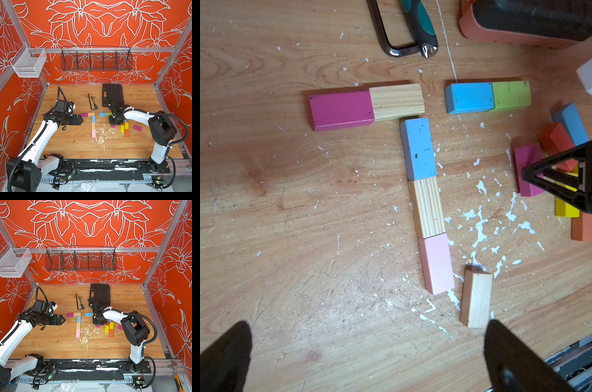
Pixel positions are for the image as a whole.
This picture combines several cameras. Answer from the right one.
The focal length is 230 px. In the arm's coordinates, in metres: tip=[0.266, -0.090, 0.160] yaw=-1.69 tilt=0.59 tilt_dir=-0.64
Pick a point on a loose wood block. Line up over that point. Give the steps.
Loose wood block: at (476, 299)
Going straight down, the gripper lands at: (322, 259)
Gap right in the picture ~ 0.176 m
Gap up in the picture ~ -0.051 m
Picture right, in the arm's axes = (cos(yaw), sin(yaw)) = (cos(-1.69), sin(-1.69)) = (-0.119, -0.993)
Picture up, in the arm's axes = (-sin(yaw), cos(yaw)) = (0.993, -0.119)
Move = gap right * picture right + gap up * picture up = 0.176 * (-0.119, -0.993) + (-0.051) * (0.993, -0.119) = (-0.072, -0.169) m
Goal = tip + move = (0.266, -0.090) + (-0.072, -0.169) = (0.194, -0.259) m
Length of the move = sqrt((-0.072)**2 + (-0.169)**2) = 0.184 m
Already lined up (within 0.02 m)? 0.184 >= 0.02, so no
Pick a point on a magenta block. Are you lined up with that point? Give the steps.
Magenta block: at (341, 110)
Going straight down, the gripper lands at: (322, 259)
Gap right in the picture ~ 0.016 m
Gap up in the picture ~ 0.136 m
Picture right, in the arm's axes = (cos(yaw), sin(yaw)) = (cos(-1.69), sin(-1.69)) = (-0.119, -0.993)
Picture up, in the arm's axes = (-sin(yaw), cos(yaw)) = (0.993, -0.119)
Move = gap right * picture right + gap up * picture up = 0.016 * (-0.119, -0.993) + 0.136 * (0.993, -0.119) = (0.133, -0.032) m
Goal = tip + move = (0.266, -0.090) + (0.133, -0.032) = (0.399, -0.122) m
Length of the move = sqrt(0.133**2 + (-0.032)**2) = 0.137 m
Lined up (within 0.02 m)? 0.137 >= 0.02, so no
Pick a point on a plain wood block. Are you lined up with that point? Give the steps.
Plain wood block: at (396, 102)
Going straight down, the gripper lands at: (322, 259)
Gap right in the picture ~ 0.074 m
Gap up in the picture ~ 0.151 m
Picture right, in the arm's axes = (cos(yaw), sin(yaw)) = (cos(-1.69), sin(-1.69)) = (-0.119, -0.993)
Picture up, in the arm's axes = (-sin(yaw), cos(yaw)) = (0.993, -0.119)
Move = gap right * picture right + gap up * picture up = 0.074 * (-0.119, -0.993) + 0.151 * (0.993, -0.119) = (0.141, -0.091) m
Goal = tip + move = (0.266, -0.090) + (0.141, -0.091) = (0.407, -0.181) m
Length of the move = sqrt(0.141**2 + (-0.091)**2) = 0.168 m
Lined up (within 0.02 m)? 0.168 >= 0.02, so no
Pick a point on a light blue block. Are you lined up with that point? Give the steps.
Light blue block: at (468, 98)
Going straight down, the gripper lands at: (322, 259)
Gap right in the picture ~ 0.164 m
Gap up in the picture ~ 0.167 m
Picture right, in the arm's axes = (cos(yaw), sin(yaw)) = (cos(-1.69), sin(-1.69)) = (-0.119, -0.993)
Picture up, in the arm's axes = (-sin(yaw), cos(yaw)) = (0.993, -0.119)
Move = gap right * picture right + gap up * picture up = 0.164 * (-0.119, -0.993) + 0.167 * (0.993, -0.119) = (0.146, -0.183) m
Goal = tip + move = (0.266, -0.090) + (0.146, -0.183) = (0.412, -0.273) m
Length of the move = sqrt(0.146**2 + (-0.183)**2) = 0.234 m
Lined up (within 0.02 m)? 0.234 >= 0.02, so no
